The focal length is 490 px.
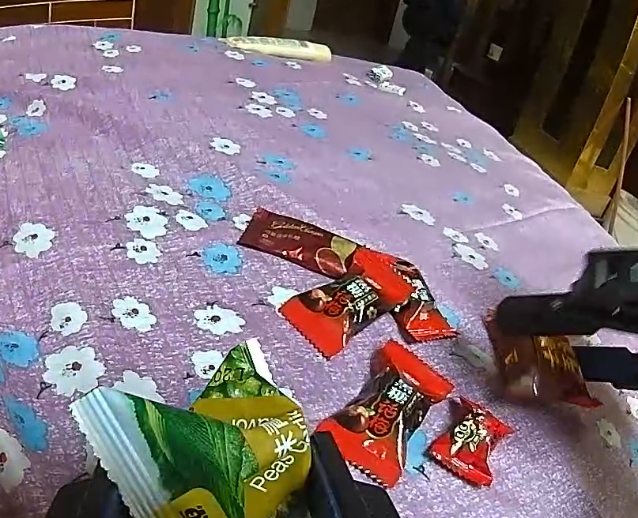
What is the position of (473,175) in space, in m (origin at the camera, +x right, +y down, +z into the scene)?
(0.151, -0.082, 0.449)

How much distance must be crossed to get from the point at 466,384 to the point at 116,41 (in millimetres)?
510

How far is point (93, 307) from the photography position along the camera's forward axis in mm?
193

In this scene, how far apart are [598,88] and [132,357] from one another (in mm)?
2211

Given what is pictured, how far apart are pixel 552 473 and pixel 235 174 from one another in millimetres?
263

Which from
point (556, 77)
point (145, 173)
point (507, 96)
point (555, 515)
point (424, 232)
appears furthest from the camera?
point (507, 96)

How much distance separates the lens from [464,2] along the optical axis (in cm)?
276.6

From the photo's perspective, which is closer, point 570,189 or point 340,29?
point 570,189

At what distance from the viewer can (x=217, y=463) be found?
3.36 inches

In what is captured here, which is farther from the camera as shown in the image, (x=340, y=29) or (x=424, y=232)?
(x=340, y=29)

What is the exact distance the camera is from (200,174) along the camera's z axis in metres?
0.312

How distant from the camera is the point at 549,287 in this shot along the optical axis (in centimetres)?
33.6

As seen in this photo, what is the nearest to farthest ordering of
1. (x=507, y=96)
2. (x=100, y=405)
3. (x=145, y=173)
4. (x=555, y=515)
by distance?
(x=100, y=405)
(x=555, y=515)
(x=145, y=173)
(x=507, y=96)

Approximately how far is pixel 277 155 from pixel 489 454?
10.16 inches

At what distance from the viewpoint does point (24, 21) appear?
87.0 cm

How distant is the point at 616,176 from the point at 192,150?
2.283 m

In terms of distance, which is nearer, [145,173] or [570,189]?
[145,173]

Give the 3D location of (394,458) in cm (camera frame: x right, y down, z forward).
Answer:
(3.2, 7.6, 17.7)

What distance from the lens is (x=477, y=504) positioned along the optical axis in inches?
6.93

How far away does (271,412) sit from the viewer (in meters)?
0.105

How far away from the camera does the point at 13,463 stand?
0.114 metres

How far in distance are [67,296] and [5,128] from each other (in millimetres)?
206

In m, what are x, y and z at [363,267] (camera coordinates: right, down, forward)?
(0.023, 0.004, 0.255)
